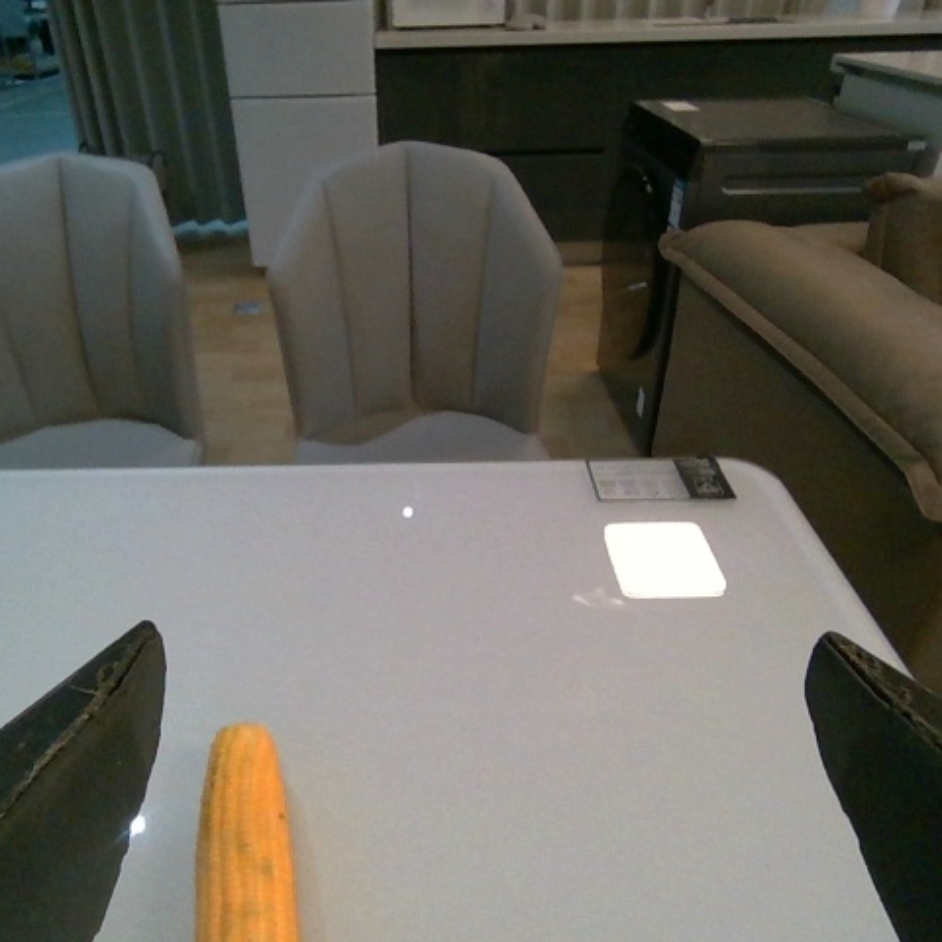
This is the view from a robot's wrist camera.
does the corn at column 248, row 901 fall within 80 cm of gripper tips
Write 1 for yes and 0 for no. 1
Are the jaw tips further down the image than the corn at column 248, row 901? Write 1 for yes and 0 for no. 0
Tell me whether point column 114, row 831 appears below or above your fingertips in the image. below
